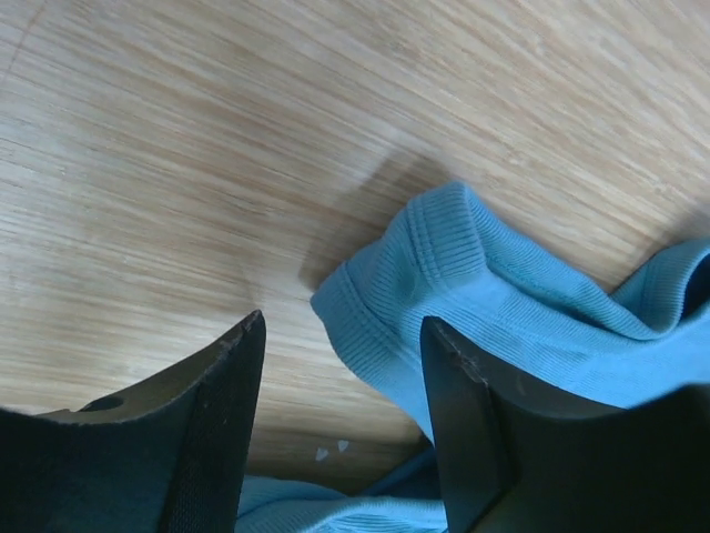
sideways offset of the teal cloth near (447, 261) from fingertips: Right: 3 cm.
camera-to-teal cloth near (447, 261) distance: 14 cm.
